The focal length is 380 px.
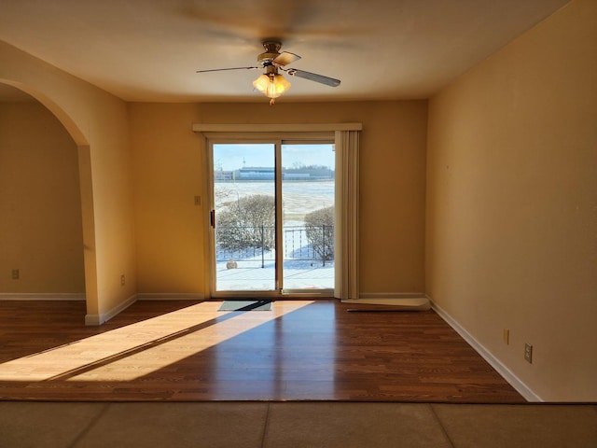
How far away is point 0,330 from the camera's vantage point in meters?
3.73

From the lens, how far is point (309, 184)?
4832mm

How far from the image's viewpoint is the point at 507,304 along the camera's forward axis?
2811 millimetres

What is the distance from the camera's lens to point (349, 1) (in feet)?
6.81

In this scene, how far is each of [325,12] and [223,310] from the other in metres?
3.30

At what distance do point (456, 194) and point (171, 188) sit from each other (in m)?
3.34

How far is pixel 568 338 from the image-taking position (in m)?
2.13

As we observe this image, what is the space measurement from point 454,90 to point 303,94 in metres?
1.59

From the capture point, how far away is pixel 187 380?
2775 mm

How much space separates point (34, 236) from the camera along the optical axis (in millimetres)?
4711

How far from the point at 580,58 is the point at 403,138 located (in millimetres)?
2666

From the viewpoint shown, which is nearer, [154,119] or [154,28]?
[154,28]

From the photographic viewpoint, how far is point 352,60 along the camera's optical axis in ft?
10.1

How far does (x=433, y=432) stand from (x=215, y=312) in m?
3.58

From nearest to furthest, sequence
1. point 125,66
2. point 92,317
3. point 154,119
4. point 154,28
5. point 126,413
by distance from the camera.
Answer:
1. point 126,413
2. point 154,28
3. point 125,66
4. point 92,317
5. point 154,119

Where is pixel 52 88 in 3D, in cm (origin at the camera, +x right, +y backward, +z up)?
(-211, -324, 117)

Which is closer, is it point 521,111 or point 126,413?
point 126,413

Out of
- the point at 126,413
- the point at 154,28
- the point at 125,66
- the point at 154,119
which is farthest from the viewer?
the point at 154,119

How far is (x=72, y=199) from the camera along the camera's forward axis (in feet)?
15.3

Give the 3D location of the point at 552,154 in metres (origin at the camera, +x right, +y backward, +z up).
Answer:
(1.51, -2.24, 0.41)

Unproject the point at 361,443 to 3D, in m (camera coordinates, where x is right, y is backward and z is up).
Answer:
(0.17, -0.99, -0.58)

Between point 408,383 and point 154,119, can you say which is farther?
point 154,119

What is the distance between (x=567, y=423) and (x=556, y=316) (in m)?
1.38
